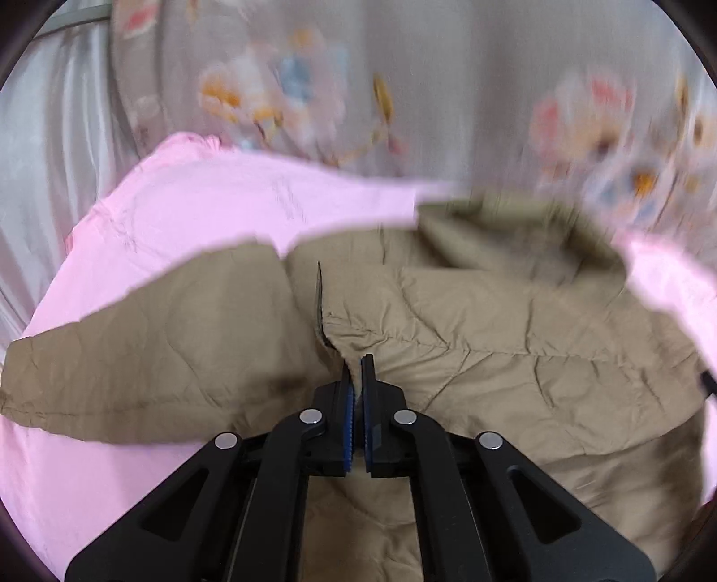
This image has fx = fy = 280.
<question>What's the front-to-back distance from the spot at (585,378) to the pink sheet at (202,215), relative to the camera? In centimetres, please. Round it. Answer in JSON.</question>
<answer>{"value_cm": 12}</answer>
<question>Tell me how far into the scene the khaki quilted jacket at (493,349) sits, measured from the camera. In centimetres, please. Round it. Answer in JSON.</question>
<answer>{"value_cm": 16}</answer>
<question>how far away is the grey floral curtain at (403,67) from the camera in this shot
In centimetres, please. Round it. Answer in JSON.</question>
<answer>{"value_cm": 27}</answer>
